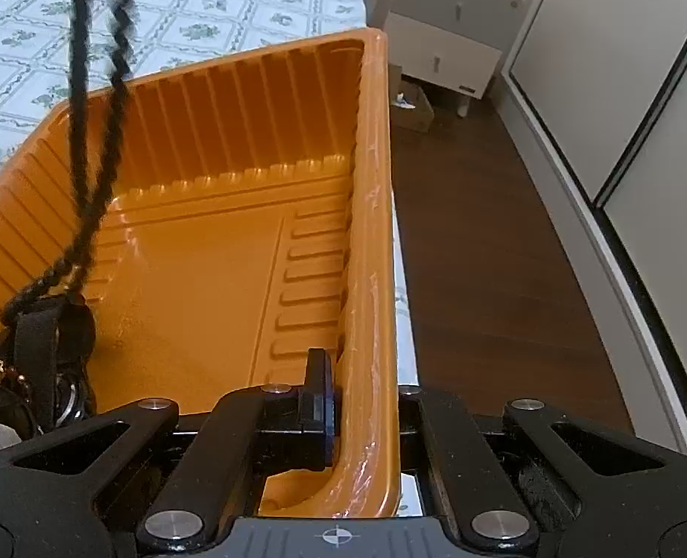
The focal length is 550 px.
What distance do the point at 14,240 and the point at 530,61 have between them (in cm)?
194.6

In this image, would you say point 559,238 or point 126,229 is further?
point 559,238

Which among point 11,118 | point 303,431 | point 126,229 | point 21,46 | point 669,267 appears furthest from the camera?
point 669,267

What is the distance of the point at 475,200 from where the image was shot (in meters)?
1.52

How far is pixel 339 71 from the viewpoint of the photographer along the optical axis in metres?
0.28

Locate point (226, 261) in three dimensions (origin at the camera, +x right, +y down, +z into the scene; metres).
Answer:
(-0.054, -0.008, 0.256)

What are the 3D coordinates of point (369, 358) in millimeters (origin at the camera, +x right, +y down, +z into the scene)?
(5, 16, 114)

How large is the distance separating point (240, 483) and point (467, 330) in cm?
112.4

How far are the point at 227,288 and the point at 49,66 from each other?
342 mm

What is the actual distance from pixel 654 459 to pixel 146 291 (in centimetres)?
23.7

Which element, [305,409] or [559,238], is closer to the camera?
[305,409]

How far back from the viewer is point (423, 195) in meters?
1.47

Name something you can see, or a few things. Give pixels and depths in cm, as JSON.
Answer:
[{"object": "orange tray", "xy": [218, 252], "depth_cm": 26.3}]

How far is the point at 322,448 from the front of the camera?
93 mm

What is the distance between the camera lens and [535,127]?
1.69m

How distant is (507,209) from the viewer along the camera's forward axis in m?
1.53

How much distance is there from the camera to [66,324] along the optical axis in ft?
0.72

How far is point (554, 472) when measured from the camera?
0.225 feet
